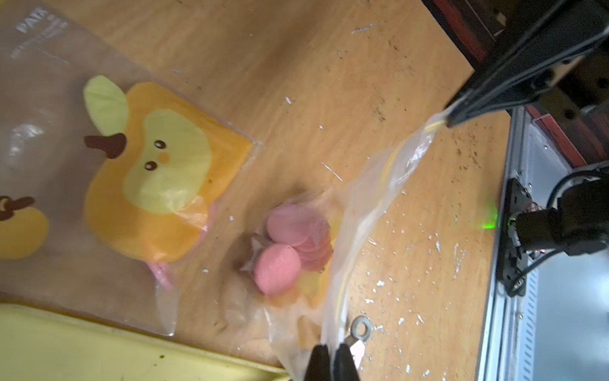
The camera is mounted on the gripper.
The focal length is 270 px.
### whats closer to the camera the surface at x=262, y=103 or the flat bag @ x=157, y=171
the flat bag @ x=157, y=171

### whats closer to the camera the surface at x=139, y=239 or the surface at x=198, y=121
the surface at x=139, y=239

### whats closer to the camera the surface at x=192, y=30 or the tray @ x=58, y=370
the tray @ x=58, y=370

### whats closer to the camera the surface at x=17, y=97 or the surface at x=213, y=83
the surface at x=17, y=97

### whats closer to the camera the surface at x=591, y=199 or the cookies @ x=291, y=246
the cookies @ x=291, y=246

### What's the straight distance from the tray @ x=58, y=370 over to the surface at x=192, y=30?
27.0 cm

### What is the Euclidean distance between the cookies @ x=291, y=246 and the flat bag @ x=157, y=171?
11.7 cm

